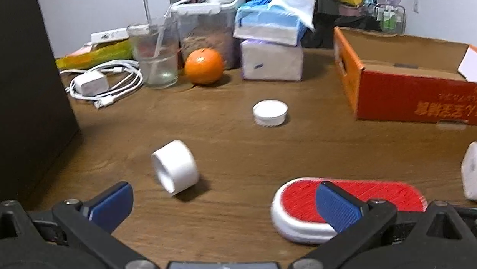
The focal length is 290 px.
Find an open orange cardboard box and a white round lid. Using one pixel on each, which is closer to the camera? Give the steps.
Open orange cardboard box: pixel (430, 91), depth ≈ 29.9 cm
White round lid: pixel (270, 112), depth ≈ 35.0 cm
Depths: 29.9 < 35.0
Answer: open orange cardboard box
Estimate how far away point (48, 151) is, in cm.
29.6
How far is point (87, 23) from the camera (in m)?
2.721
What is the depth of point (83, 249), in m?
0.068
